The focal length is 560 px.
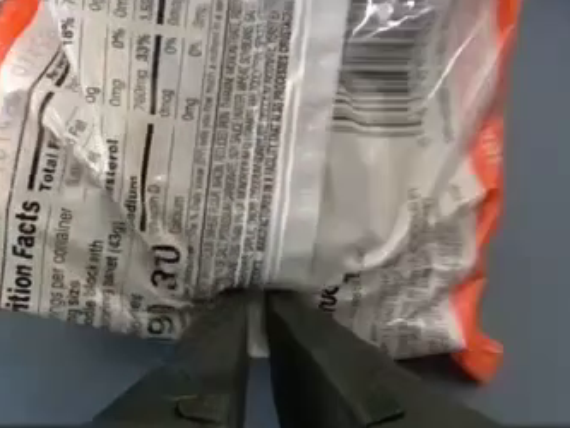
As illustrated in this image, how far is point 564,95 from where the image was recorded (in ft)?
0.542

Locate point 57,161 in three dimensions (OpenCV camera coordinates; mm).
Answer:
(-43, -10, 101)

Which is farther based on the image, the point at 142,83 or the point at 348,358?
the point at 142,83

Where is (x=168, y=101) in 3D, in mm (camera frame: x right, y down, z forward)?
(-22, -21, 101)

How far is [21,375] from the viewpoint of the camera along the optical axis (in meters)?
0.123

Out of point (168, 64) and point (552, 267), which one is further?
point (552, 267)

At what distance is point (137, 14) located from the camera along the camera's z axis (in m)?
0.099

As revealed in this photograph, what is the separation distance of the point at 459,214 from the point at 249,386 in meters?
0.058

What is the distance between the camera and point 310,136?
0.103 meters

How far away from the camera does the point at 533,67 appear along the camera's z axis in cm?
17.0

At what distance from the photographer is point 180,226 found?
0.335 ft

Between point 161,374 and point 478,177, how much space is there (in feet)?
0.253

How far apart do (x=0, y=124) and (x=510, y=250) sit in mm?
119

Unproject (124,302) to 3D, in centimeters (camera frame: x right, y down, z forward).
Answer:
(-3.1, 1.7, 10.4)

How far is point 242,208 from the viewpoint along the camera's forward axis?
0.337ft

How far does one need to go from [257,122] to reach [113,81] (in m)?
0.028

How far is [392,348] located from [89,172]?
0.222 ft

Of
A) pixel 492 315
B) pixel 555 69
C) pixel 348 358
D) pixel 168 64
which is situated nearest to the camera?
pixel 348 358

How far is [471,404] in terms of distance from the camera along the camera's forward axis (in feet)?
0.406

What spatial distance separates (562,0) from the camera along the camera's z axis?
183 mm

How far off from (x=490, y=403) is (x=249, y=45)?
0.089 m

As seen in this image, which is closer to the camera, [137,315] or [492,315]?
[137,315]

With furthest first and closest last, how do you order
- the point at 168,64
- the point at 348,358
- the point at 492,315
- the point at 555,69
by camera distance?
1. the point at 555,69
2. the point at 492,315
3. the point at 168,64
4. the point at 348,358
